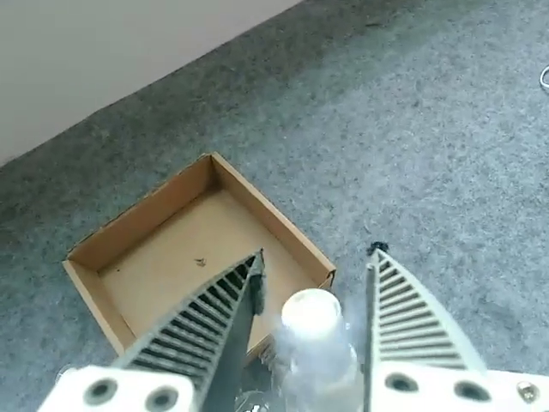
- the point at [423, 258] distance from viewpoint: 325 mm.
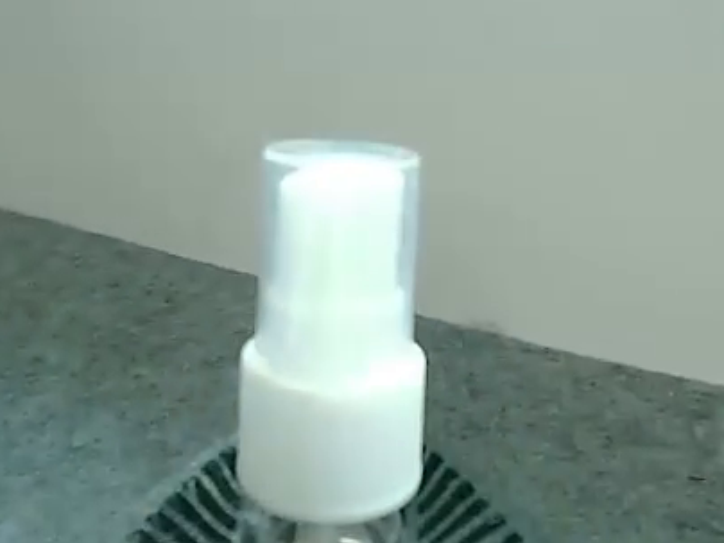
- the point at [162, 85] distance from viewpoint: 350 mm.
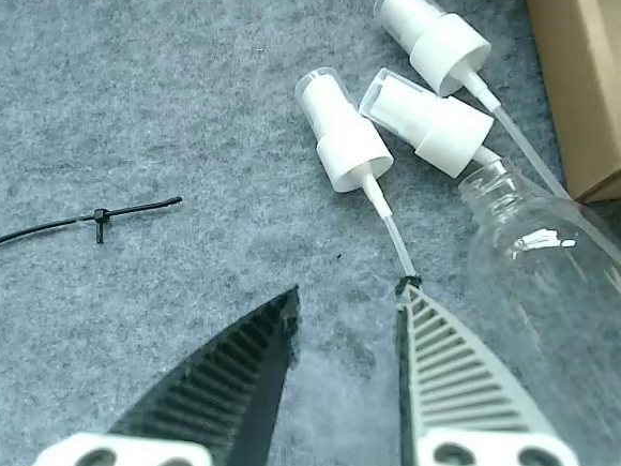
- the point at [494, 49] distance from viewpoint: 179 mm.
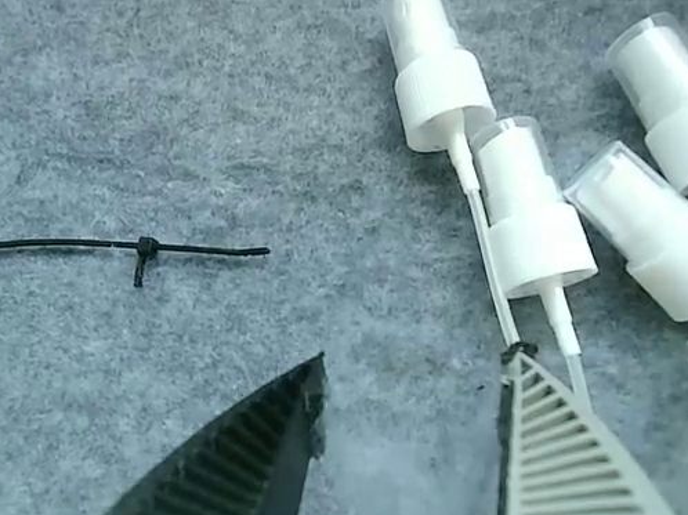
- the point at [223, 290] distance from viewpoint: 172 mm.
